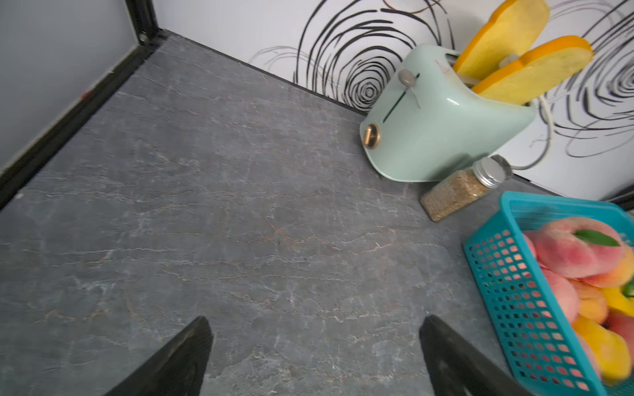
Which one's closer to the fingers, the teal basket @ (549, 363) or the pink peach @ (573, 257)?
the teal basket
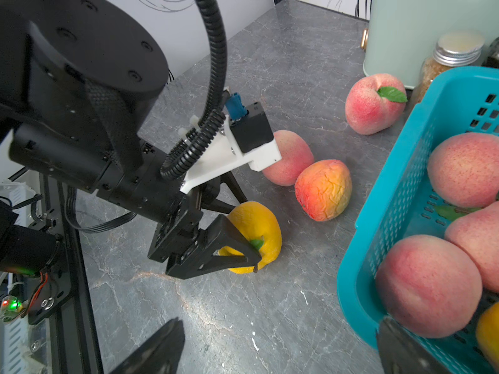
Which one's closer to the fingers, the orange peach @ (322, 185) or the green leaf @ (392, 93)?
the orange peach
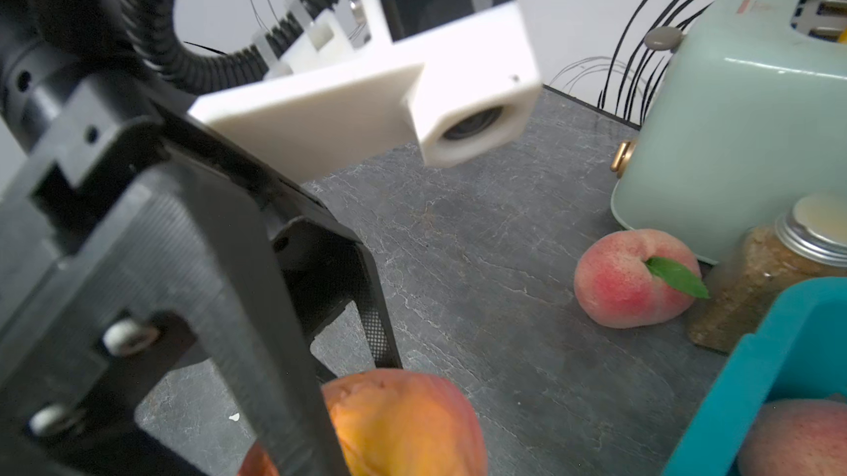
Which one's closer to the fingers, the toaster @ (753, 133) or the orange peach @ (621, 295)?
the orange peach
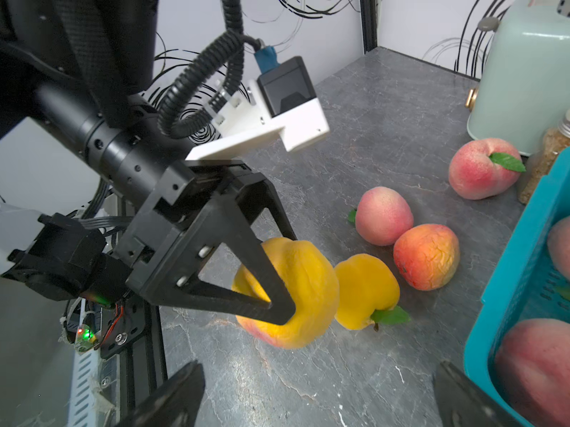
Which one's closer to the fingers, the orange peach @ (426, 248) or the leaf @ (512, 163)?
the orange peach
